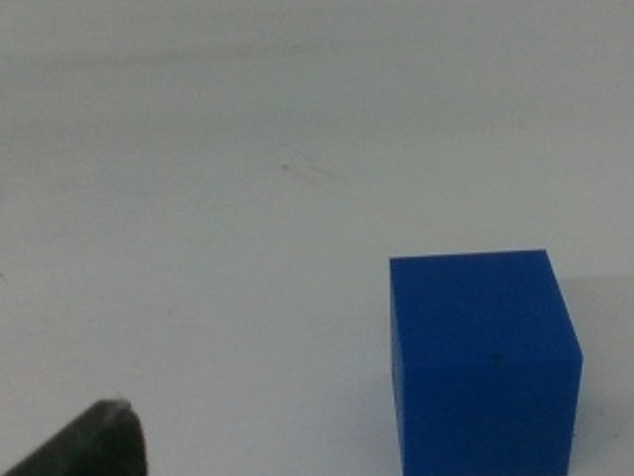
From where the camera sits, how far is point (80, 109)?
497 millimetres

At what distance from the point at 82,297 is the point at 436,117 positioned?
0.667 ft

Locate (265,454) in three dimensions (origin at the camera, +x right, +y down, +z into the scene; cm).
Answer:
(-1.6, 6.8, 30.2)

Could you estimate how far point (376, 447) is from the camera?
0.30 m

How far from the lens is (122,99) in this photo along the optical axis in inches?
19.85

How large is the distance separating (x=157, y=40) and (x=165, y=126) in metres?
0.11

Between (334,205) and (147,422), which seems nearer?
(147,422)

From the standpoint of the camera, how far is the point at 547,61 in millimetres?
524

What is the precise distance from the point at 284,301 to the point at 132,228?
0.09 meters

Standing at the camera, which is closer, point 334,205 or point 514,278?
point 514,278

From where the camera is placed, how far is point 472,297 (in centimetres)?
28.0

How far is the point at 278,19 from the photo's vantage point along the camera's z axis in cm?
58.4

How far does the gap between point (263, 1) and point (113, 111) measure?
161mm

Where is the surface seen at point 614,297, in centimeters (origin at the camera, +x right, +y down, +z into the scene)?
(11.3, 2.3, 35.4)

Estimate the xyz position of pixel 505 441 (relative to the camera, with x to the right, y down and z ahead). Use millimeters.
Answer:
(56, 60, 278)

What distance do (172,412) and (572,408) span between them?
13.1 centimetres

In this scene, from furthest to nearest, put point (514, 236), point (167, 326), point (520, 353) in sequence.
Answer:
point (514, 236)
point (167, 326)
point (520, 353)

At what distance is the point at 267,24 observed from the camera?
1.898 feet

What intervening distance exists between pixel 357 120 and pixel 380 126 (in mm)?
14

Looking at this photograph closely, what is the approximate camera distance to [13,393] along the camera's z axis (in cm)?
33.0

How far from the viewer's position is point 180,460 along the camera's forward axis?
30.2 cm

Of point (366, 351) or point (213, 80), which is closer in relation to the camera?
point (366, 351)

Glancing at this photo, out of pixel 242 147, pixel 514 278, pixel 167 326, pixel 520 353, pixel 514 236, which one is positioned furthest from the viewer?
pixel 242 147
